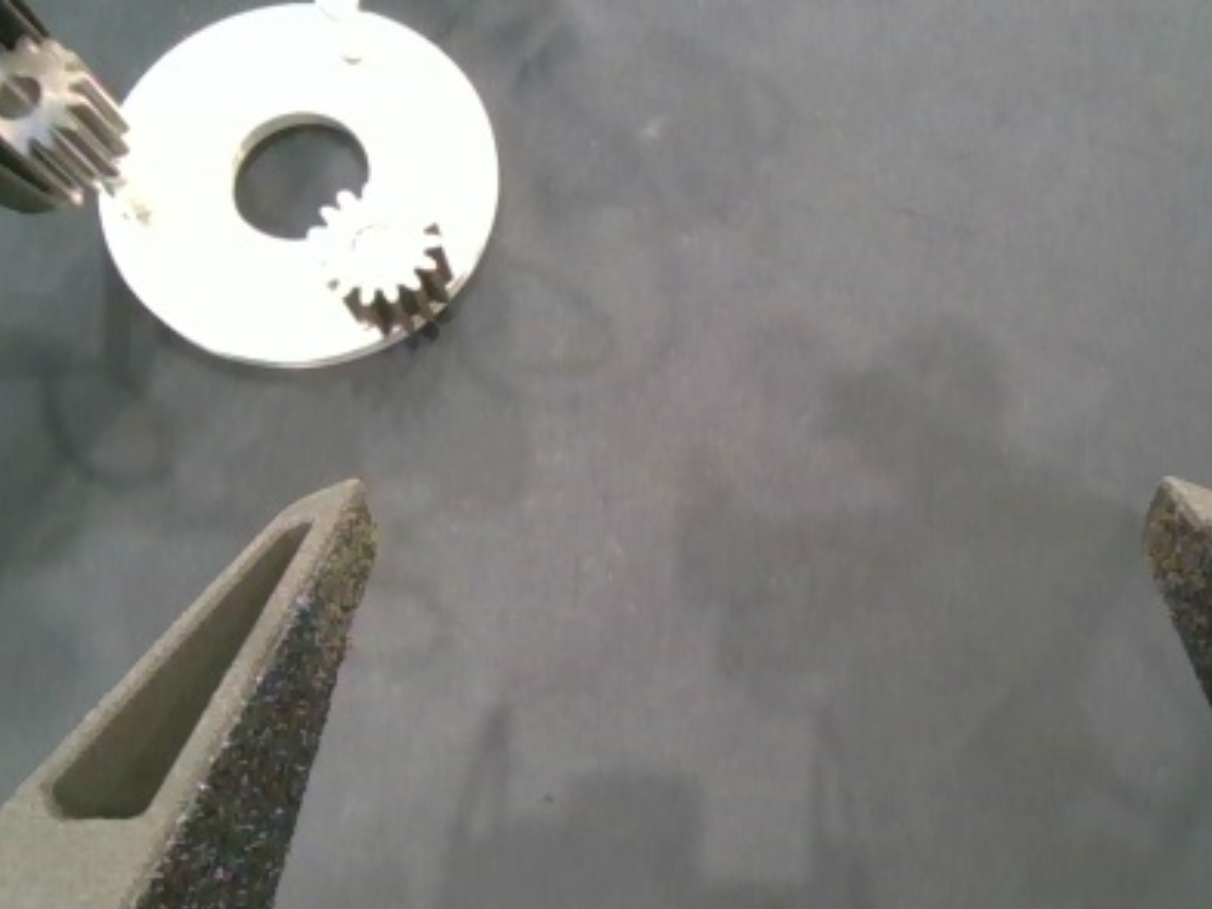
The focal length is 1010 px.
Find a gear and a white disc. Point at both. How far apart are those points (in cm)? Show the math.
Gear: pixel (29, 91), depth ≈ 28.2 cm
White disc: pixel (292, 66), depth ≈ 36.0 cm
Gap in the image plane ≈ 6.4 cm
Depth gap = 36.0 − 28.2 = 7.8 cm
Straight-line distance = √(gap in the image plane² + depth gap²) = √(6.4² + 7.8²) = 10.1 cm
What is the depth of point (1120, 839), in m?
0.325
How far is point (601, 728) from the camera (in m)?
0.327
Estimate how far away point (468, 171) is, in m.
0.357
